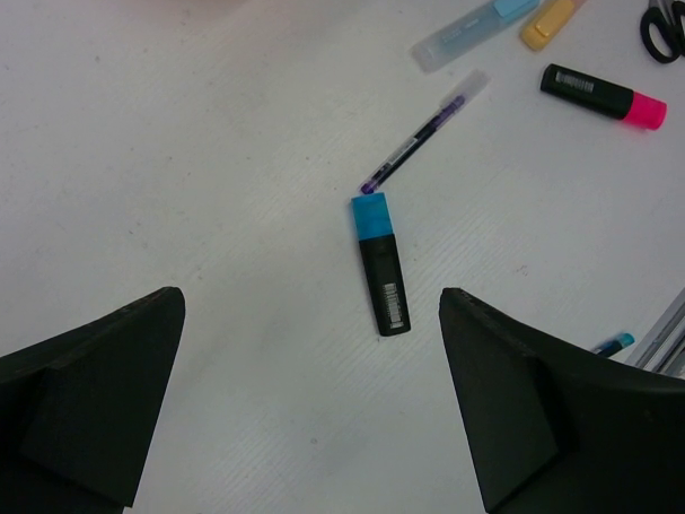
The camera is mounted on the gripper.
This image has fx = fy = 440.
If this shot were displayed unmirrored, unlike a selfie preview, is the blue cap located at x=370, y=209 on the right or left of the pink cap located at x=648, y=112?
left
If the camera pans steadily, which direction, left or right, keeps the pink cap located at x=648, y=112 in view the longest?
right
